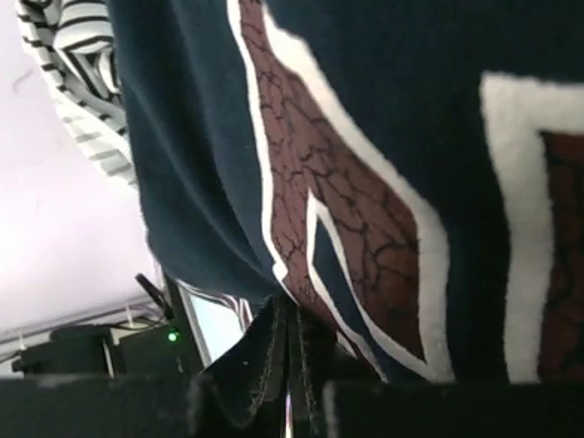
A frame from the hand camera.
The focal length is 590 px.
real distance the spot at pixel (x=242, y=270) to the spot at pixel (x=429, y=262): 9.7 cm.
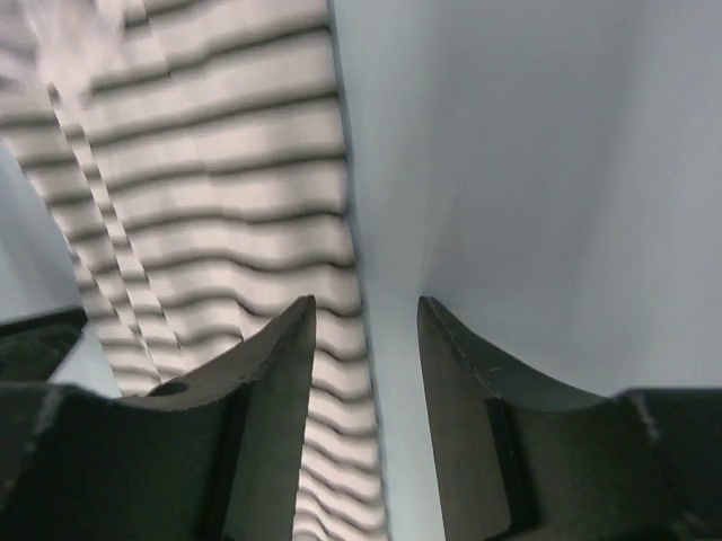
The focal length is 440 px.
real distance the spot at pixel (x=626, y=149) to the spot at pixel (x=81, y=81): 19.6 cm.
